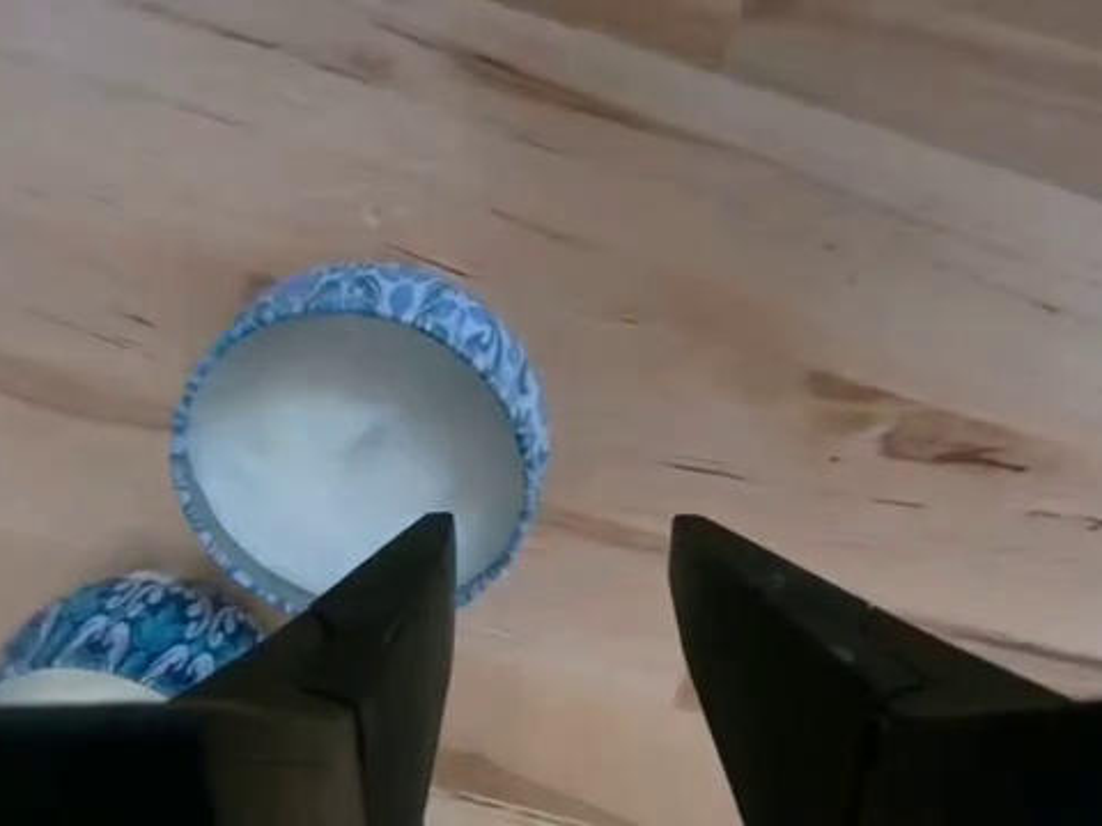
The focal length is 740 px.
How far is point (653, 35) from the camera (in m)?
0.127
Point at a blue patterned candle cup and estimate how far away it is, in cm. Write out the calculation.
Pixel: (361, 423)
Endpoints: (172, 443), (546, 428)
Size in the image = √((546 − 172)² + (443 − 428)²) = 374 px
Real size ≈ 6.1 cm
Depth = focal length × real size / size in the image = 740 × 6.1 / 374 = 12.1 cm
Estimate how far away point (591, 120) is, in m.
0.133
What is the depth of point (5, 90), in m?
0.134
